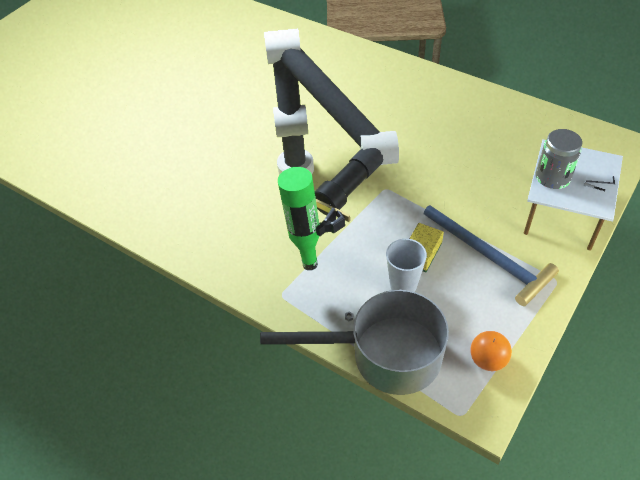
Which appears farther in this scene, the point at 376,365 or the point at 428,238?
the point at 428,238

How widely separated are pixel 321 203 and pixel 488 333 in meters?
0.388

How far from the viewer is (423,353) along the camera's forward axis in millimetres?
1280

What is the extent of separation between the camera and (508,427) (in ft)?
3.896

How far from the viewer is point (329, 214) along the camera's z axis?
123.2 centimetres

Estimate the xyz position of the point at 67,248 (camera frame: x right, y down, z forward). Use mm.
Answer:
(-937, 32, 2509)

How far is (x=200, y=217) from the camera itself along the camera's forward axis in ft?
4.997

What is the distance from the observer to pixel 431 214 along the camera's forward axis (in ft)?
4.822

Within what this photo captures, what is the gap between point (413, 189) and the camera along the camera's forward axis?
1.546 metres

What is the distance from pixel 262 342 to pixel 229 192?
0.494m

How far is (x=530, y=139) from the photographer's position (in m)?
1.629

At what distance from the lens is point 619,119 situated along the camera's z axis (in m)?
2.801

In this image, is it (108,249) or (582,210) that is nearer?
(582,210)

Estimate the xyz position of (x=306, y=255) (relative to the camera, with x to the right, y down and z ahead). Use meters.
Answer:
(-0.026, 0.029, 1.280)

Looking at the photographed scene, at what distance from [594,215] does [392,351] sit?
18.76 inches

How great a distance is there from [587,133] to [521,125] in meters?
0.156

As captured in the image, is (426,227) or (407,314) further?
(426,227)
